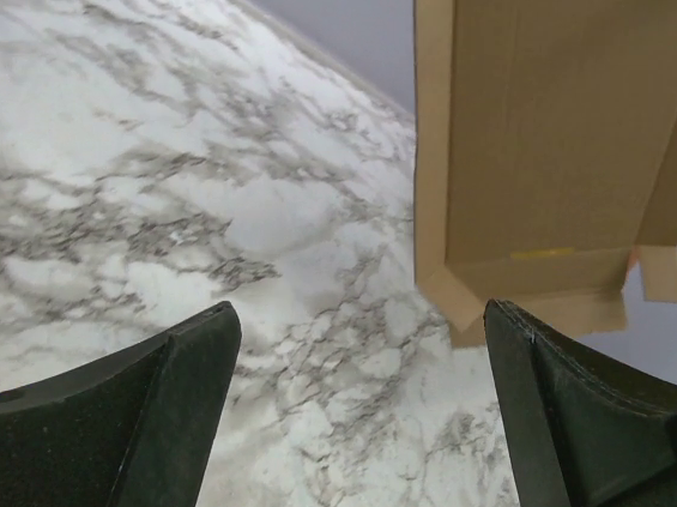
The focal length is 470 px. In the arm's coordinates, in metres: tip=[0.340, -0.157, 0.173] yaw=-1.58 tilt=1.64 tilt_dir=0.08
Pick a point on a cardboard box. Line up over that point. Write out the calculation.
Cardboard box: pixel (591, 88)
Spot straight below the gripper: (98, 448)
Error right in the image ~ 0.061 m
Error up in the image ~ 0.133 m
Image right, in the arm's axes = (cos(yaw), sin(yaw)) = (cos(-1.58), sin(-1.58)) = (-0.009, -1.000)
Image up, in the arm's axes = (-sin(yaw), cos(yaw)) = (1.000, -0.009)
Move = error right * image right + error up * image up = 0.061 * (-0.009, -1.000) + 0.133 * (1.000, -0.009) = (0.132, -0.062) m
Goal = tip + move = (0.340, -0.157) + (0.132, -0.062) = (0.472, -0.219) m
Length of the move = sqrt(0.132**2 + (-0.062)**2) = 0.146 m
Lined up already (within 0.02 m)? 0.146 >= 0.02, so no
